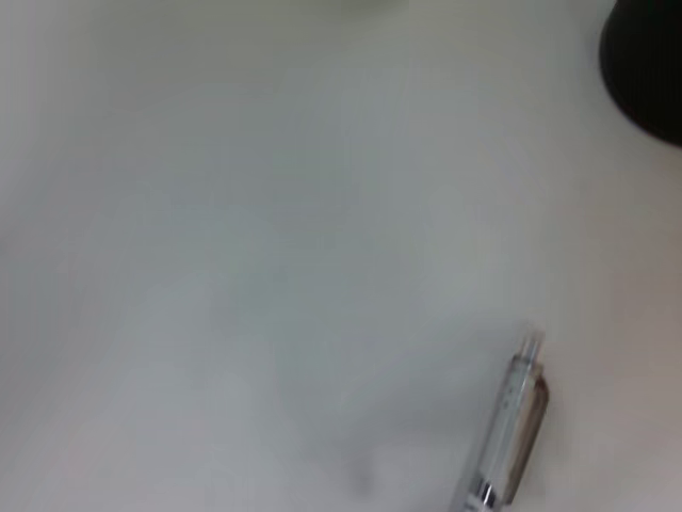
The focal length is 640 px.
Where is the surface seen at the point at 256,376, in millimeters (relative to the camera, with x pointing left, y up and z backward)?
(34, -44, -241)

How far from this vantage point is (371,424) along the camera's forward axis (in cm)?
23.4

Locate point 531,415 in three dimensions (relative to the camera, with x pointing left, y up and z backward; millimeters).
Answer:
(-65, -56, -230)

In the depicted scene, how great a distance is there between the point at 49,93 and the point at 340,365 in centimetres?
16.8

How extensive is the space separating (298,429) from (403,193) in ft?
0.322

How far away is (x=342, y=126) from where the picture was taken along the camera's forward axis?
26.3 centimetres

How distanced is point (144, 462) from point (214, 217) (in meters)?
0.095

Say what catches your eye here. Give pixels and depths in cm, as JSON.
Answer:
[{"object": "pen", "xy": [510, 428], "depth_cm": 23.0}]

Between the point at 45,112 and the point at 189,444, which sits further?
the point at 45,112

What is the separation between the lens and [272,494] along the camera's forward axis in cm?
23.1

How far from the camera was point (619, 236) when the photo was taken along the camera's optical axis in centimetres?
24.5

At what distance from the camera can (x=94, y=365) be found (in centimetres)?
24.6

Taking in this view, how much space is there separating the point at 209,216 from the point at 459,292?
10.3 cm

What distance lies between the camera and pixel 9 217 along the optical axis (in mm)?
262

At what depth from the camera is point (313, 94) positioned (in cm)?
26.7

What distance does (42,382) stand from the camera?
0.805 ft

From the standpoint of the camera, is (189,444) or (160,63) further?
(160,63)

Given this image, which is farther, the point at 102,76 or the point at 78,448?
the point at 102,76
